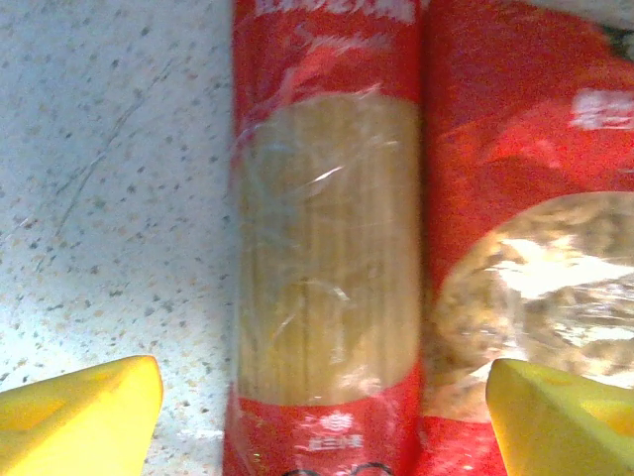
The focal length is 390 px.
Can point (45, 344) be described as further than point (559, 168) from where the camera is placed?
Yes

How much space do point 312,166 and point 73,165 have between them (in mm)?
102

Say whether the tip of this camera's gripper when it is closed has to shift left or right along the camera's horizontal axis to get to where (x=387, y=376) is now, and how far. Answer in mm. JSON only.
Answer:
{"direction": "right", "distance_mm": 25}

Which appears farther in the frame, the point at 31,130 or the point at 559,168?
the point at 31,130

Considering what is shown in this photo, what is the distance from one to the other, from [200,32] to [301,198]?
0.300 feet

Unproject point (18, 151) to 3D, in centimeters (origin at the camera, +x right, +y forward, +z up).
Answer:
(-12.3, 15.7, 3.5)

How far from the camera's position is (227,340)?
16.5 cm

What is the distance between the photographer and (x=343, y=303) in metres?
0.141

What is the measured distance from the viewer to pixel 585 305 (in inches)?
5.58

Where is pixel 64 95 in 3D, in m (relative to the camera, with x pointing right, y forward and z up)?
(-0.105, 0.159, 0.059)

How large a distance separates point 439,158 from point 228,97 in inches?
3.65

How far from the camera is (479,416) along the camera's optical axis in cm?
13.9

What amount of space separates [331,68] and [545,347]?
0.131 meters

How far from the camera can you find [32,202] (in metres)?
0.157

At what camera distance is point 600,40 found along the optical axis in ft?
0.447

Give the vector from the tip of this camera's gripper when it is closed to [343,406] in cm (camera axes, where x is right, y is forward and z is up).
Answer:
(0.8, 4.6, -2.7)

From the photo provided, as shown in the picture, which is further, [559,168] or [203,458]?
[203,458]

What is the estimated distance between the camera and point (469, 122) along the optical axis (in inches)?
5.40

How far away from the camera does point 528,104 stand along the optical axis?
0.132 meters

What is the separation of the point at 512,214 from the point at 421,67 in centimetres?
6.6

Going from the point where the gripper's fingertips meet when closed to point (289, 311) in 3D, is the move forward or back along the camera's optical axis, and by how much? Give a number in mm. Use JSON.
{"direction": "forward", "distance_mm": 48}

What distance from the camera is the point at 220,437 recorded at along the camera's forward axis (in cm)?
16.4

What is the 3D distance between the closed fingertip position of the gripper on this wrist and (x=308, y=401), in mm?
52

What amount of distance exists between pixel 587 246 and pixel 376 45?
0.107 meters

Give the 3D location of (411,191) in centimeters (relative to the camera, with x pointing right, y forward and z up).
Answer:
(3.6, 14.7, 1.7)
